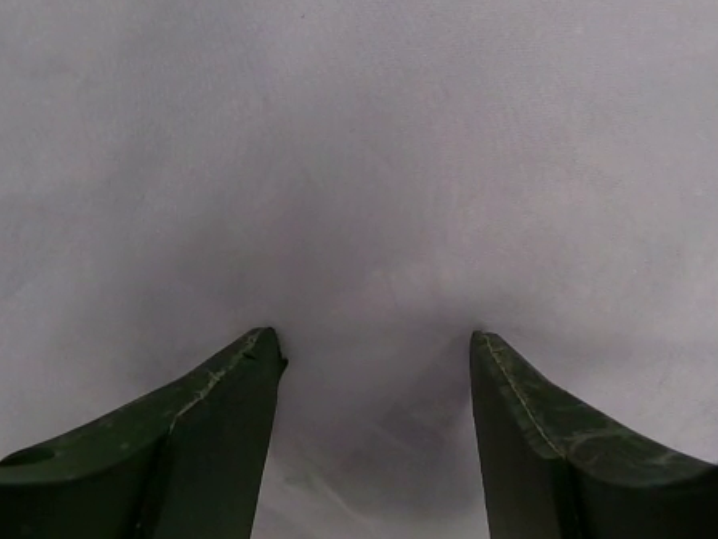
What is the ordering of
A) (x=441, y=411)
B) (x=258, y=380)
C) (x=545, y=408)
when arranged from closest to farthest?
(x=545, y=408), (x=258, y=380), (x=441, y=411)

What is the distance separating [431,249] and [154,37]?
0.07 m

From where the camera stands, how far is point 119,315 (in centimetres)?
14.9

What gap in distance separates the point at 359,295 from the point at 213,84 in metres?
0.06

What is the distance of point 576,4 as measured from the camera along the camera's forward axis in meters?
0.13

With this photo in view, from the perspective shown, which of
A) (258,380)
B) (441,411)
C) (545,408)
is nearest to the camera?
(545,408)

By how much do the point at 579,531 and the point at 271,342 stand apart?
0.307 feet

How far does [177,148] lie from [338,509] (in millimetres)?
100

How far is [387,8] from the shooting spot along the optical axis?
129mm

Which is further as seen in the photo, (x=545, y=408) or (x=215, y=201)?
(x=215, y=201)

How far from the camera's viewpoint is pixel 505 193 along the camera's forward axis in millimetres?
141

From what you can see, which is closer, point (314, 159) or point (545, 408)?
point (545, 408)

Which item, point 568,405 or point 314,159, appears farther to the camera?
point 314,159

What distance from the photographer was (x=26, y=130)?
13.6 cm

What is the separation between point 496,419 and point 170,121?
0.09 m

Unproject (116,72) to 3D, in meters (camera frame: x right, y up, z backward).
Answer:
(-0.050, 0.040, -0.132)

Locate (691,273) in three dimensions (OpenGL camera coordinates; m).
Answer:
(0.080, -0.001, -0.146)

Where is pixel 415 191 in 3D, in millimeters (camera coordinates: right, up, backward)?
(13, 17, -141)

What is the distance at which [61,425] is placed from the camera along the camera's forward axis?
158 millimetres

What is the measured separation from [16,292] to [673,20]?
0.16 m

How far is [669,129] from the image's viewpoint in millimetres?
136

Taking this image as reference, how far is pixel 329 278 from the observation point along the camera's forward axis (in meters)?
0.15

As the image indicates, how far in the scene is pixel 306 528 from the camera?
16.8 centimetres
